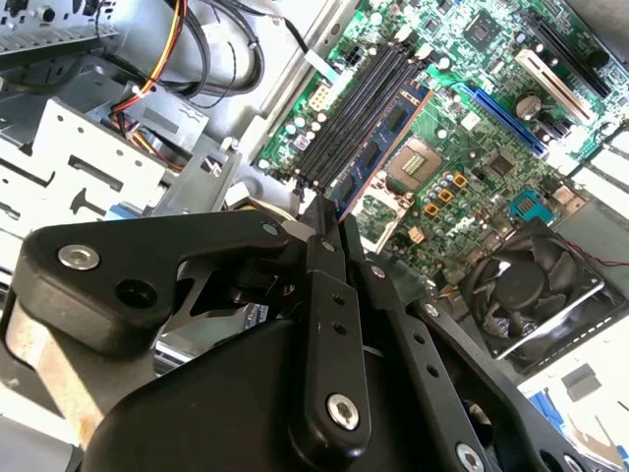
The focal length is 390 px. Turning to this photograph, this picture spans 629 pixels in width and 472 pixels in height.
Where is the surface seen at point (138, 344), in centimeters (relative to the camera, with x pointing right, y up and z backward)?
(-3.0, -1.9, -6.7)

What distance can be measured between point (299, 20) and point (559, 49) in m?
0.205

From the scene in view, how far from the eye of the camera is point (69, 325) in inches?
2.54

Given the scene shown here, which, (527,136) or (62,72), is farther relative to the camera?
(527,136)

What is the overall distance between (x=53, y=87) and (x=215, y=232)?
0.200 meters

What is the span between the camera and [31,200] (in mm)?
212

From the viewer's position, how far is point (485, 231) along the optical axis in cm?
39.3

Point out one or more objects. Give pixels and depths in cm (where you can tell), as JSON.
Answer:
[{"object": "ram", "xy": [382, 147]}, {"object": "fan", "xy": [531, 285], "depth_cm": 29.9}]

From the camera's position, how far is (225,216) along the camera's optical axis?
10.5 cm

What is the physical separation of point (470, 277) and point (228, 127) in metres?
0.260

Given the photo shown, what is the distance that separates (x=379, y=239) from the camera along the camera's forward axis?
1.244 feet

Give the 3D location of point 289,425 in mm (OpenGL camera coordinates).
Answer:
(-4, -31, -63)

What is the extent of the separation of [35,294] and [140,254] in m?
0.019

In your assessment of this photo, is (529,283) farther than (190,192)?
Yes

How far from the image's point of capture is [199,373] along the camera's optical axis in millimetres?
65

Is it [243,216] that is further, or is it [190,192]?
[190,192]

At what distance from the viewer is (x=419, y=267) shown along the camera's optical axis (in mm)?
418

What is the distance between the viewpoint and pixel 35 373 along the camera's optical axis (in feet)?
0.235
